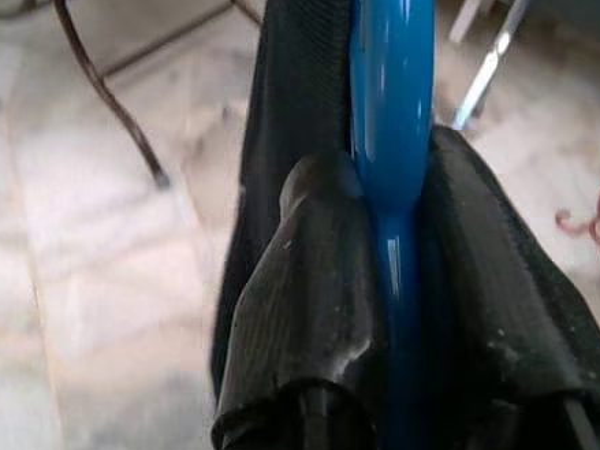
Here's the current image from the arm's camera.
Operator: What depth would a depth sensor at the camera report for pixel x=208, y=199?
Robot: From the lens, pixel x=208, y=199 is about 99 cm away.
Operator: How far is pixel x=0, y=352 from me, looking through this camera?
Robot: In camera coordinates, pixel x=0, y=352 has a depth of 78 cm.
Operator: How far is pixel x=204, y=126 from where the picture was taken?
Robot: The depth of pixel x=204, y=126 is 109 cm.
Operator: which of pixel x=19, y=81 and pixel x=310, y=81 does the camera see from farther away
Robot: Of pixel x=19, y=81 and pixel x=310, y=81, the one with the larger depth is pixel x=19, y=81.
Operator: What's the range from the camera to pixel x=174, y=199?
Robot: From the viewpoint of this photo, pixel x=174, y=199 is 97 cm away.
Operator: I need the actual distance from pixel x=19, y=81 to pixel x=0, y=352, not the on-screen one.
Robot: The distance of pixel x=19, y=81 from pixel x=0, y=352 is about 56 cm.
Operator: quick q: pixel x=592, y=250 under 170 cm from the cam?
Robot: yes
